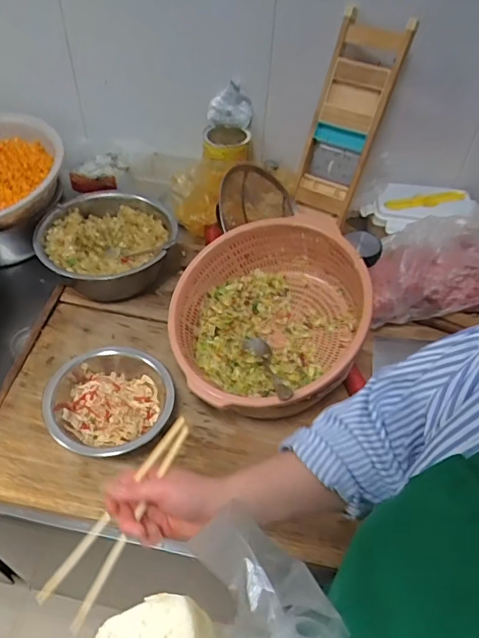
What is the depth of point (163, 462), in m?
0.442
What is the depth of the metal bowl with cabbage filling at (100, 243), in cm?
92.5
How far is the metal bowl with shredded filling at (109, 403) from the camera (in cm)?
72.0
